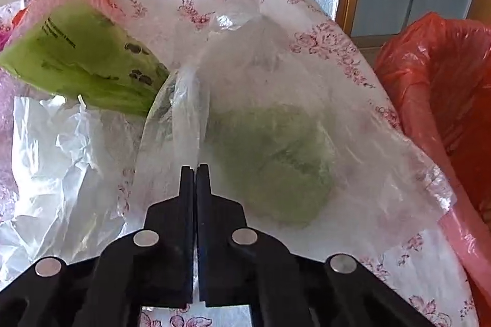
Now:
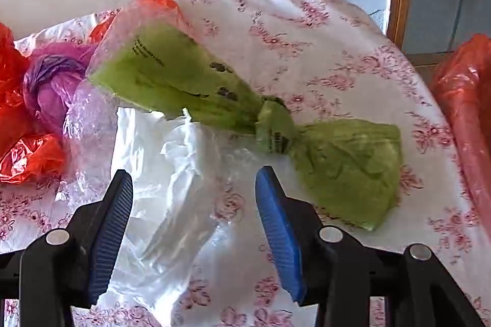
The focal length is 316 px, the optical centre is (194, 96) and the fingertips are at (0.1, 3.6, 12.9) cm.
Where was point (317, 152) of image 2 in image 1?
[242, 141]
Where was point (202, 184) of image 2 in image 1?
[100, 179]
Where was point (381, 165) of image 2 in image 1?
[313, 154]
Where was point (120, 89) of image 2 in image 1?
[26, 75]
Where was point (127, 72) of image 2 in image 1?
[35, 55]
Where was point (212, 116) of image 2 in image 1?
[123, 101]
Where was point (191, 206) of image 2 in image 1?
[88, 203]
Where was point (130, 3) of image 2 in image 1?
out of view
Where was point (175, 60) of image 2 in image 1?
[88, 41]
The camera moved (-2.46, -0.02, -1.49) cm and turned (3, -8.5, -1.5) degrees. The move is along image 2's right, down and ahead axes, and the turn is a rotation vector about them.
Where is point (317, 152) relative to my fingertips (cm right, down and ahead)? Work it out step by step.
In image 1: (242, 141)
Lens distortion: too large to triangulate
Estimated depth ≈ 17.4 cm
Right of the camera ≈ 7.3 cm
Down from the camera ≈ 3.3 cm
From the fingertips = (right, down, depth) - fingertips = (7.3, 3.3, 17.4) - (0.1, 3.6, 12.9) = (7.2, -0.3, 4.5) cm
Is that point where the fingertips would close? no
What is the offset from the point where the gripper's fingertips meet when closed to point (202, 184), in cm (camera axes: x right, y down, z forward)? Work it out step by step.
In image 1: (100, 179)
Lens distortion: too large to triangulate
Estimated depth ≈ 13.6 cm
Right of the camera = (x - centre x) × depth / focal length = (202 - 194) × 13.6 / 316 = 0.3 cm
Down from the camera = (y - centre y) × depth / focal length = (184 - 96) × 13.6 / 316 = 3.8 cm
From the fingertips = (right, down, depth) - fingertips = (0.3, 3.8, 13.6) - (0.1, 3.6, 12.9) = (0.2, 0.2, 0.7) cm
Is that point where the fingertips would close? maybe
